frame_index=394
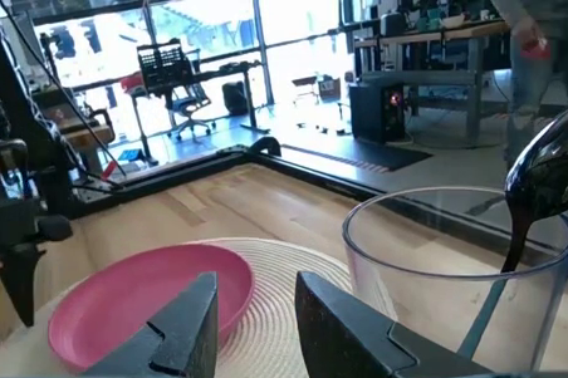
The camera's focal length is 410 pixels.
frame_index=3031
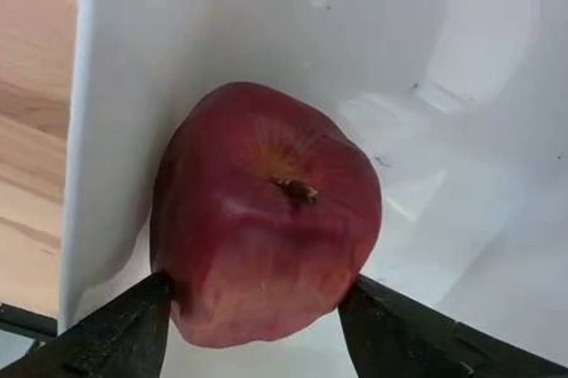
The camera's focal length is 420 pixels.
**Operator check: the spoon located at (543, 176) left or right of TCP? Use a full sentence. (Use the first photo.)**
The lateral correction needed for the spoon located at (543, 176) is to the right.

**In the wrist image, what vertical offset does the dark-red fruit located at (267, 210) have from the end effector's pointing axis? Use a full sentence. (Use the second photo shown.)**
For the arm to point straight at the dark-red fruit located at (267, 210), its up/down shift in the gripper's own frame is 2.9 centimetres up.

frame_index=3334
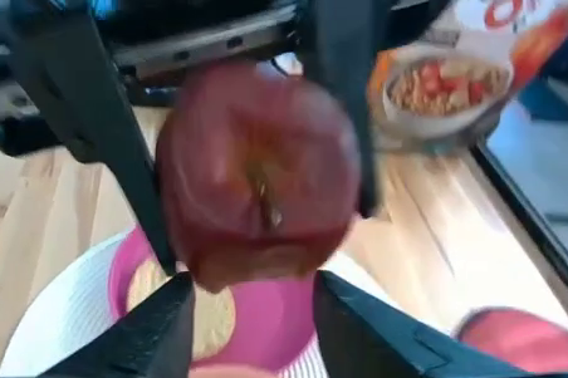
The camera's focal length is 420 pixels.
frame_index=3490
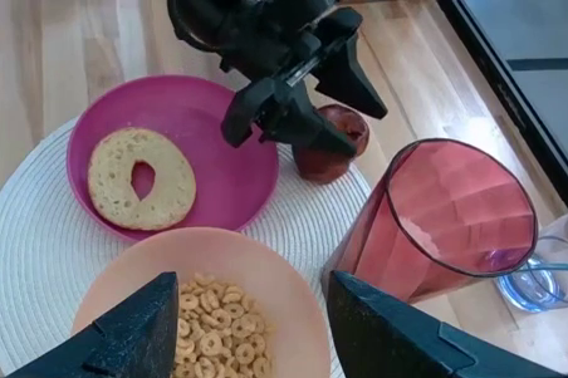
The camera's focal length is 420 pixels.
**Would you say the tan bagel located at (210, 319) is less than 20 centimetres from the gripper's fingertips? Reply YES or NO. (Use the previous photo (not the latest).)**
NO

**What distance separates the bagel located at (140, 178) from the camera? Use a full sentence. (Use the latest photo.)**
The depth of the bagel located at (140, 178) is 38.2 centimetres.

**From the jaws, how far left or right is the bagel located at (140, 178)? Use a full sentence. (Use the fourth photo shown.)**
In the left-right direction, the bagel located at (140, 178) is displaced from the claw by 8.9 centimetres left.

